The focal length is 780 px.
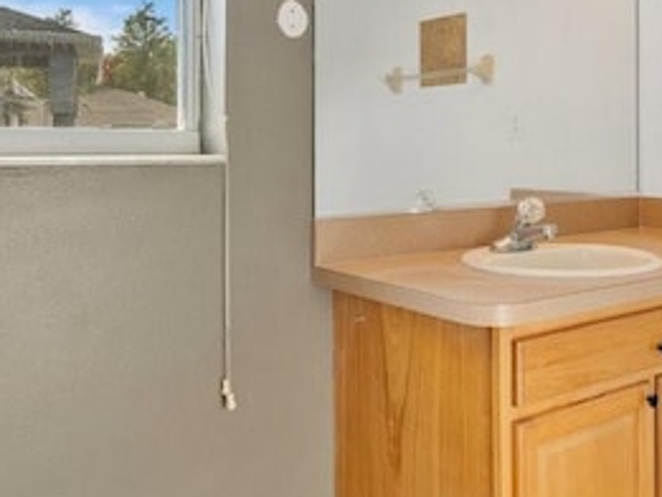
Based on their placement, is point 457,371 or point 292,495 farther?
point 292,495

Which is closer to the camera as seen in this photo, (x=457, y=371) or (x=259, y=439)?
(x=457, y=371)

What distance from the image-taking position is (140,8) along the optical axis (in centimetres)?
168

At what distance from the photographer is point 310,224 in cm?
183

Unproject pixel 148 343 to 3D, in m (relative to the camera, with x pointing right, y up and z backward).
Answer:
(-0.37, -0.18, -1.67)

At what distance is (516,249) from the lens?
6.39 feet

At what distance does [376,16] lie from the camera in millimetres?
1887

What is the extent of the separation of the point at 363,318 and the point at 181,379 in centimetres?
41

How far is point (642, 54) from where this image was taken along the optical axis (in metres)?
2.45

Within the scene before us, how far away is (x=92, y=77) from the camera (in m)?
1.64

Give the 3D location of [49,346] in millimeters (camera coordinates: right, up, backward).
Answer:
(-528, -175, -1570)

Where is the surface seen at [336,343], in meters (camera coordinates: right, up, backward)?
(0.02, -0.22, -1.89)

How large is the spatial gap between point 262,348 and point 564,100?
1.22m

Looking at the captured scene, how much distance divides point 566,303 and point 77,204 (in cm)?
96

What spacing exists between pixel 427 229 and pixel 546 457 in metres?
0.69

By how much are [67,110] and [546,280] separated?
1.04 metres

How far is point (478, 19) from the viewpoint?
2.11 meters

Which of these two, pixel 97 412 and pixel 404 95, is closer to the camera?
pixel 97 412

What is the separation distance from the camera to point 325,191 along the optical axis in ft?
6.01

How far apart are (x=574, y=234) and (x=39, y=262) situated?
1.50 m

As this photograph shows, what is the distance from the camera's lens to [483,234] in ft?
7.03
